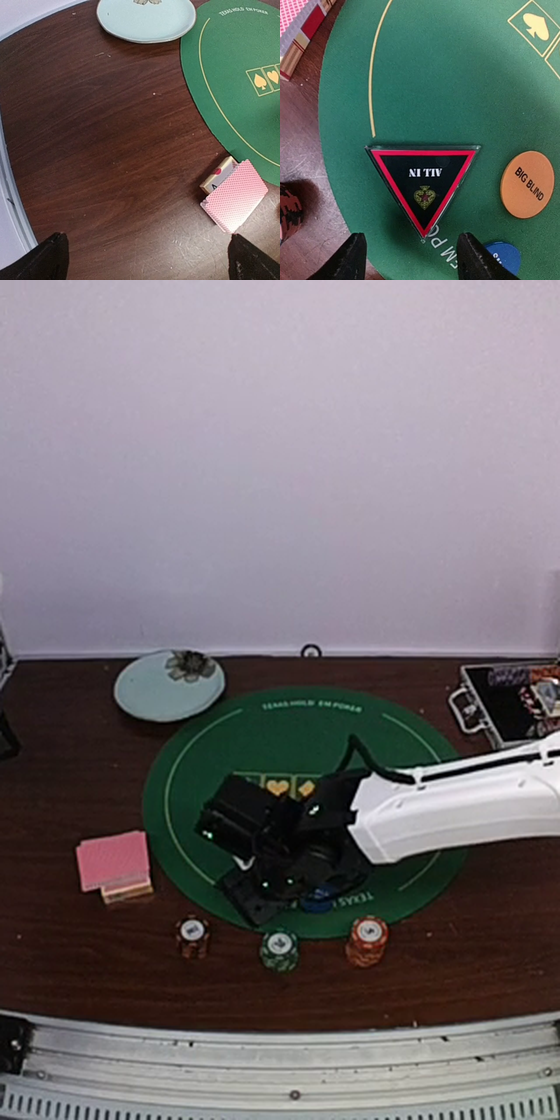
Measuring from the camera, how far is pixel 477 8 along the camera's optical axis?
0.436ft

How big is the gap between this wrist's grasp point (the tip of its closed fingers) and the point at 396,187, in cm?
3.4

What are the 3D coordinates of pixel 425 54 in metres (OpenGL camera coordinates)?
(0.004, 0.058, -0.126)

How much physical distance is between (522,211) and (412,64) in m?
0.13

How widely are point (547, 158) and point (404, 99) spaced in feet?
0.37

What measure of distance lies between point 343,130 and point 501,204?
4.62 inches

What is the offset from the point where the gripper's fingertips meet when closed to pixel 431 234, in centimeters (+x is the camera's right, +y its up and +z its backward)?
(1.2, -0.8, -2.8)

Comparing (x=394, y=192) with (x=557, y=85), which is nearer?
(x=394, y=192)

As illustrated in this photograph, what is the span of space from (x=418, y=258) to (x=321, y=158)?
0.09 metres

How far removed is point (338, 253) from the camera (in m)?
0.07

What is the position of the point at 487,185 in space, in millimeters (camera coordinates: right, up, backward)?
(45, -30, -125)

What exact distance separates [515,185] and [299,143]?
0.15m

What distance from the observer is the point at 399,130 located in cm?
12.2

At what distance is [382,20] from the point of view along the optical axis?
12.5 centimetres

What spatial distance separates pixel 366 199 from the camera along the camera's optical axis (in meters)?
0.12

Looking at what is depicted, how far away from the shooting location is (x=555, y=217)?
5.11 inches

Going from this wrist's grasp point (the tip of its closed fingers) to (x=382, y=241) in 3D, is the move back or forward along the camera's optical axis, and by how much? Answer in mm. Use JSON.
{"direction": "forward", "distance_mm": 25}

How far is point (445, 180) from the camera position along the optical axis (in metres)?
0.11

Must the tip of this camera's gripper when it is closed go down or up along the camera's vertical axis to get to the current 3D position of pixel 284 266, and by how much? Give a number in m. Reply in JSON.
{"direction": "down", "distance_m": 0.049}

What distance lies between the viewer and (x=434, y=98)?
4.93 inches

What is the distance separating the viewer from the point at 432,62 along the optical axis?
12.7cm

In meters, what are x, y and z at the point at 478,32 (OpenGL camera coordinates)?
(0.046, 0.081, -0.131)

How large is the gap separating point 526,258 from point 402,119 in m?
0.15
